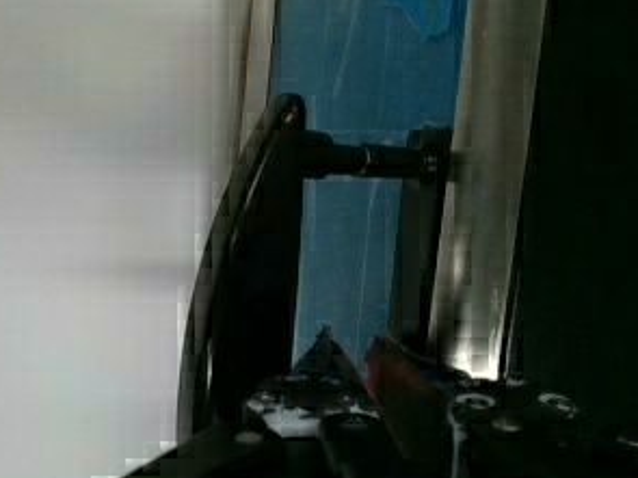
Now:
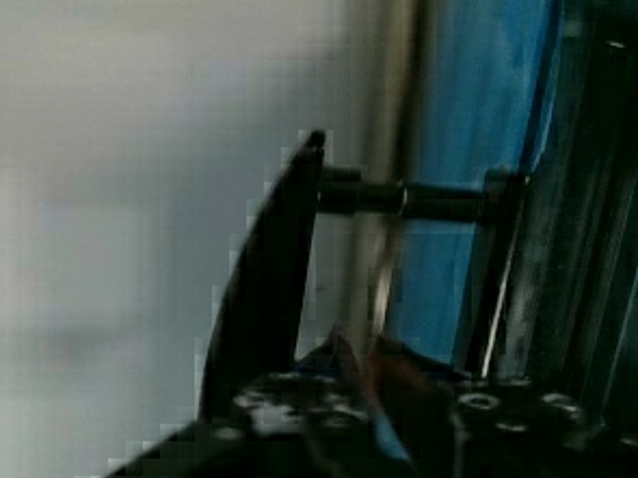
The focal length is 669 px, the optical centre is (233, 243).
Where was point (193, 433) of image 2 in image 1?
on the gripper
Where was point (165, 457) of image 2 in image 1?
on the gripper
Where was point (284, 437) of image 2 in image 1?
on the gripper
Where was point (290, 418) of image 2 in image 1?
on the gripper
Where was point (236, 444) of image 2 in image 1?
on the gripper
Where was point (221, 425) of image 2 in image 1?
on the gripper
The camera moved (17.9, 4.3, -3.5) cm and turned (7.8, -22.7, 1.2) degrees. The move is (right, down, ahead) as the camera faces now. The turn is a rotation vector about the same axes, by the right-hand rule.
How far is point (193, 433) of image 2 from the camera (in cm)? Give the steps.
Same point in image 1: it moves with the camera, so can't triangulate
Depth ~ 10.7 cm
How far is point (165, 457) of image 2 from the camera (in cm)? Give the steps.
Same point in image 1: it moves with the camera, so can't triangulate
Depth ~ 10.0 cm
